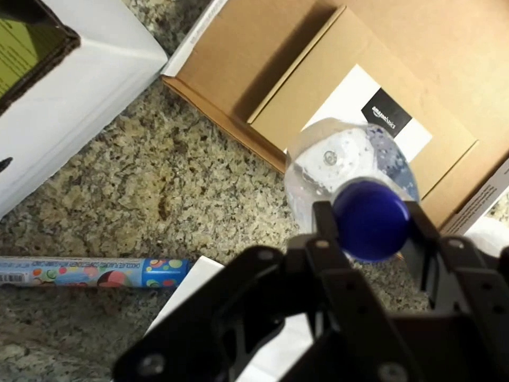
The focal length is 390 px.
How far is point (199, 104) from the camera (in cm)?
41.3
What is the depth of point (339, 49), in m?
0.42
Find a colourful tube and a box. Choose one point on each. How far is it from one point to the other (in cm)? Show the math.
Colourful tube: pixel (104, 272), depth ≈ 46.1 cm
Box: pixel (498, 56), depth ≈ 46.7 cm
Gap in the image plane ≈ 53.6 cm
Depth gap = 46.7 - 46.1 = 0.6 cm
Distance = √(gap in the image plane² + depth gap²) = √(53.6² + 0.6²) = 53.6 cm
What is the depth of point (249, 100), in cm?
44.7
